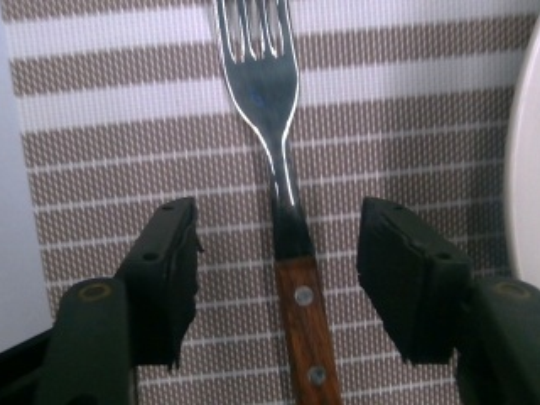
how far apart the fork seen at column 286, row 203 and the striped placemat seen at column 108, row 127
As the crow flies, the fork seen at column 286, row 203 to the striped placemat seen at column 108, row 127 is 6.2cm.
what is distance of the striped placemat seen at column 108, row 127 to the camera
Measured from the camera, the striped placemat seen at column 108, row 127 is 11.4cm away.
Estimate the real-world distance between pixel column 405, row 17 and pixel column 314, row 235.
Taking depth into account, pixel column 405, row 17 and pixel column 314, row 235 are 7.7cm apart.
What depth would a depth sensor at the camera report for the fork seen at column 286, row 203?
From the viewpoint of this photo, the fork seen at column 286, row 203 is 12.0cm away.
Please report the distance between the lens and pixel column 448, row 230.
From the lens, pixel column 448, row 230 is about 13.1cm away.
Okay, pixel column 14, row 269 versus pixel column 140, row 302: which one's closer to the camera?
For pixel column 14, row 269 versus pixel column 140, row 302, closer to the camera is pixel column 140, row 302.
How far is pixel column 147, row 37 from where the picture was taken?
The depth of pixel column 147, row 37 is 11.2cm.
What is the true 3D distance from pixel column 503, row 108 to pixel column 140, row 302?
Measured in 3D, the distance from pixel column 503, row 108 to pixel column 140, row 302 is 13.0cm.
